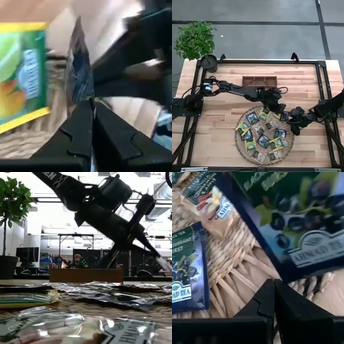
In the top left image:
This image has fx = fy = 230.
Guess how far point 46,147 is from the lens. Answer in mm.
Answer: 64 millimetres
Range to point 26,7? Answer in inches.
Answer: 6 inches
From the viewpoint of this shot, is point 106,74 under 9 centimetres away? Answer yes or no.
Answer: no
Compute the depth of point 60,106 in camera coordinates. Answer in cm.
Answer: 19 centimetres
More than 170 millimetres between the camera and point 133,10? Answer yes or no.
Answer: yes
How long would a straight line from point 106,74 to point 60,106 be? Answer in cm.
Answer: 5 centimetres
